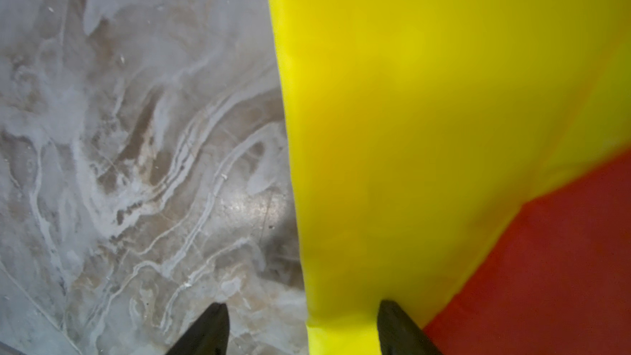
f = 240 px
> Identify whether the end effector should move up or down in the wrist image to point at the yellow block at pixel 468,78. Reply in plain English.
Direction: up.
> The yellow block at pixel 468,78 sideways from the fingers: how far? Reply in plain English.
45 mm to the right to line up with the yellow block at pixel 468,78.
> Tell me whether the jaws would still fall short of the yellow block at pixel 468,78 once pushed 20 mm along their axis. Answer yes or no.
No
